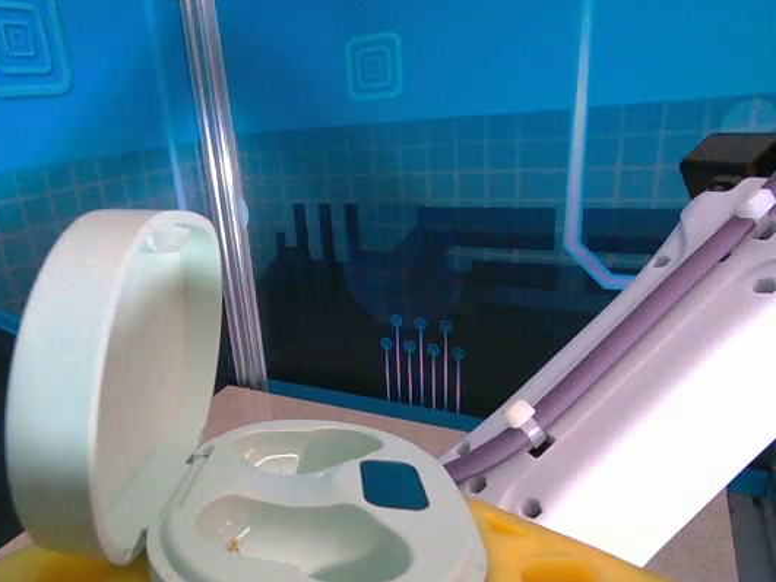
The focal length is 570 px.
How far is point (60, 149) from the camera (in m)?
0.662
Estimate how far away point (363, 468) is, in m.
0.080
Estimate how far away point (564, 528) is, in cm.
15.5
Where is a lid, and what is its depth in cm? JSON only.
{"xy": [124, 363], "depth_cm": 7.2}
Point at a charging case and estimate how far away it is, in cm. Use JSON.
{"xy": [313, 549], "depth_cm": 6.7}
